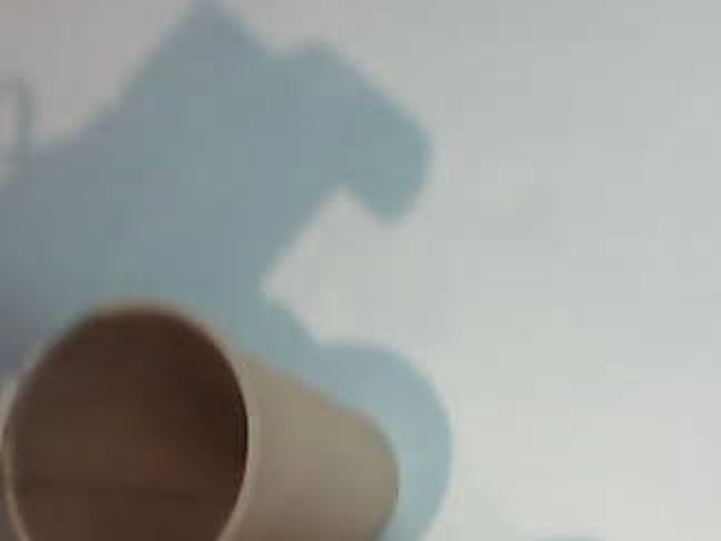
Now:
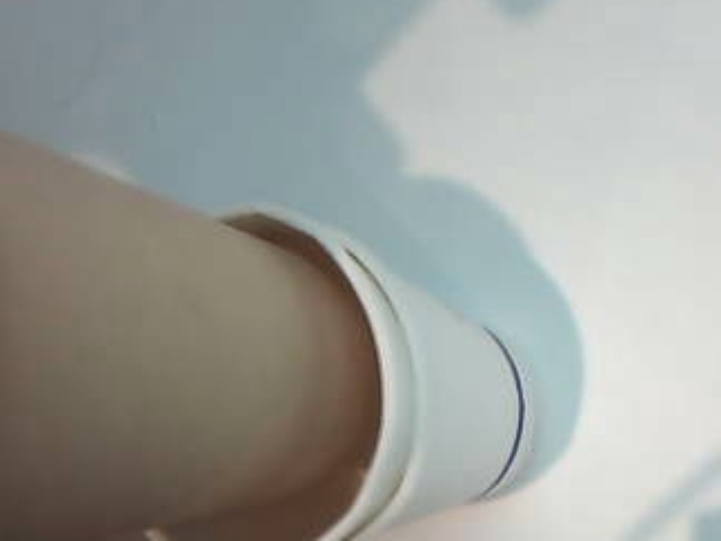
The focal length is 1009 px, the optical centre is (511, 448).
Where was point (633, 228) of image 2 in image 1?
[720, 531]
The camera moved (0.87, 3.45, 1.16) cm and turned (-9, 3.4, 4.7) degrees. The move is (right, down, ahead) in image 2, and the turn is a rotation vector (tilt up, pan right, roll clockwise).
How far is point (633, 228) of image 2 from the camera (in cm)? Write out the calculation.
Match in image 1: (720, 531)
Lens distortion: small
Corrected for the turn = (720, 531) rotated by (9, -3.4, -4.7) degrees = (658, 357)
Shift in y = 357 − 228 = 129 px
Pixels from centre = 357 − 448 = -91 px
Depth = (focal length × move down − pixels from centre × move ahead) / shift = (1009 × 3.45 − (-91) × 1.16) / 129 = (3481.05 − (-105.56)) / 129 = 3586.61 / 129 = 27.8 cm
